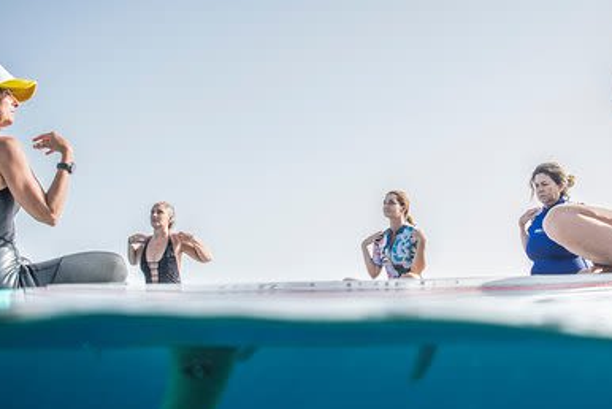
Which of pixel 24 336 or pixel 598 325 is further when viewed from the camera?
pixel 24 336

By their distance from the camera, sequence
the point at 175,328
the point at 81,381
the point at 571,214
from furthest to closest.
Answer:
the point at 81,381 > the point at 175,328 > the point at 571,214

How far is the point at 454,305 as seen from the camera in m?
3.63

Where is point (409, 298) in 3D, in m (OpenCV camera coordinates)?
(0.60, 0.54, 3.59)

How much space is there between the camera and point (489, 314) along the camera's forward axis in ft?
13.0

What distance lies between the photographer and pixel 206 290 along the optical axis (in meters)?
4.45

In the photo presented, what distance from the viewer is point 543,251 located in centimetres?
562

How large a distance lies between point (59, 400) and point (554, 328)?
6.20 metres

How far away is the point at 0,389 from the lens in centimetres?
759

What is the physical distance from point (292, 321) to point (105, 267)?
4.33ft

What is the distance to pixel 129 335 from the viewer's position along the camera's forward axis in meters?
5.15

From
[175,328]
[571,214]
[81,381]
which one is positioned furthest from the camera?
[81,381]

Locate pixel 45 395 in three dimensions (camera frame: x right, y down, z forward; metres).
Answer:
(-2.99, 2.24, 7.90)

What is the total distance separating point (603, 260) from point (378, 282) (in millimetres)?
1501

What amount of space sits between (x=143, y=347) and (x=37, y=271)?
1748 mm

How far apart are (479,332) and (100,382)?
5252mm

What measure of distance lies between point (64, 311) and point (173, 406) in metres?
1.08

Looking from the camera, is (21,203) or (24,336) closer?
(21,203)

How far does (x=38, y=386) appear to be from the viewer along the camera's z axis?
762 cm

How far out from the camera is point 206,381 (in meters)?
5.46

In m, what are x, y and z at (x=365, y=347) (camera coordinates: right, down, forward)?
(0.56, 1.32, 5.81)

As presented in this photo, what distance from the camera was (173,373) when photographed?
519 centimetres

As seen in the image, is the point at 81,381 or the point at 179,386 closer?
the point at 179,386
